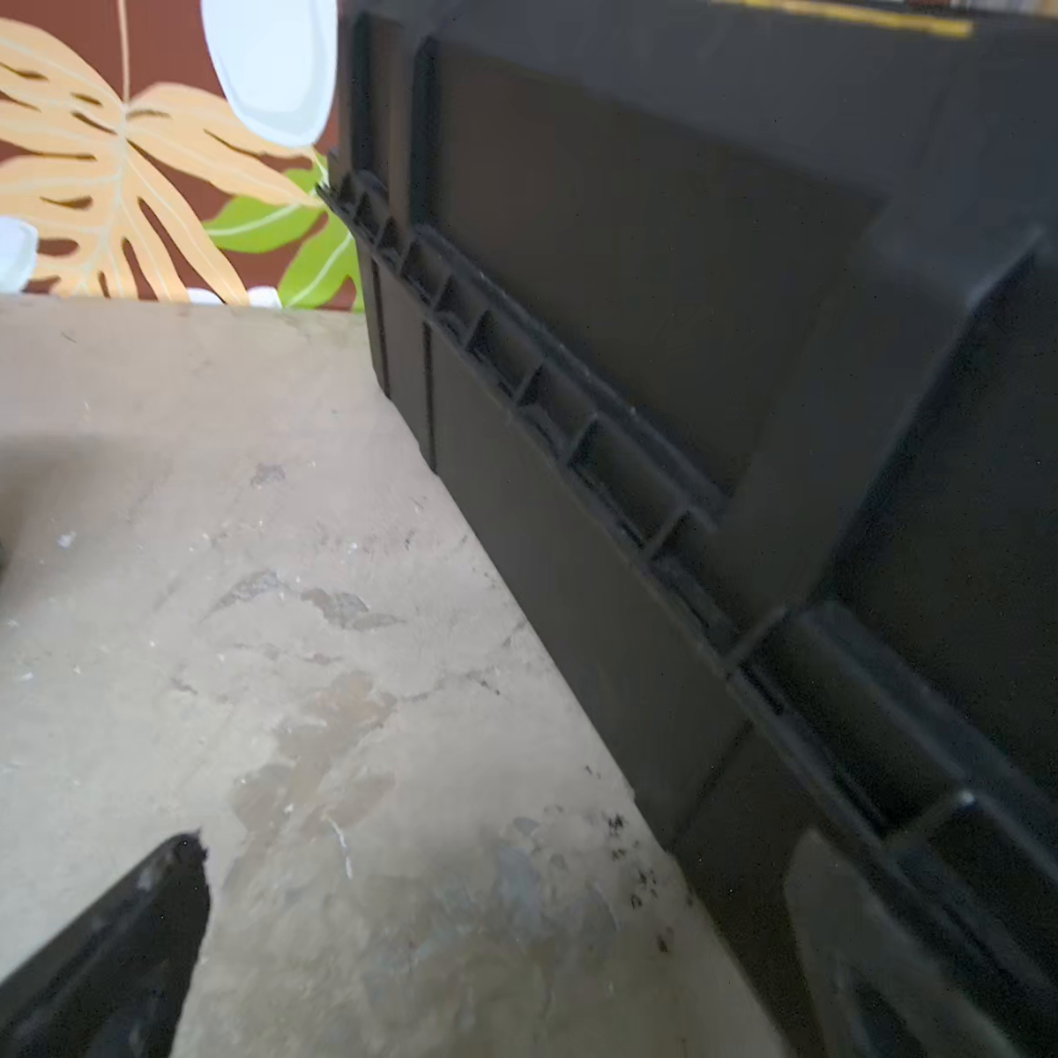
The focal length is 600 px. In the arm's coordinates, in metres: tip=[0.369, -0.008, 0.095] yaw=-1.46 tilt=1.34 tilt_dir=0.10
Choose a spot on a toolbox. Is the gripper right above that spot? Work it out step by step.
Toolbox: pixel (845, 368)
Going straight down, the gripper lands at: (473, 1019)
Error right in the image ~ 0.041 m
Error up in the image ~ 0.032 m
Image right, in the arm's axes = (cos(yaw), sin(yaw)) = (cos(-1.46), sin(-1.46)) = (0.111, -0.994)
Image up, in the arm's axes = (-sin(yaw), cos(yaw)) = (0.994, 0.111)
Move = error right * image right + error up * image up = 0.041 * (0.111, -0.994) + 0.032 * (0.994, 0.111) = (0.036, -0.037) m
New position = tip + move = (0.369, -0.008) + (0.036, -0.037) = (0.405, -0.045) m
Distance to move = sqrt(0.036**2 + (-0.037)**2) = 0.052 m
Lined up (within 0.02 m)? 0.052 >= 0.02, so no
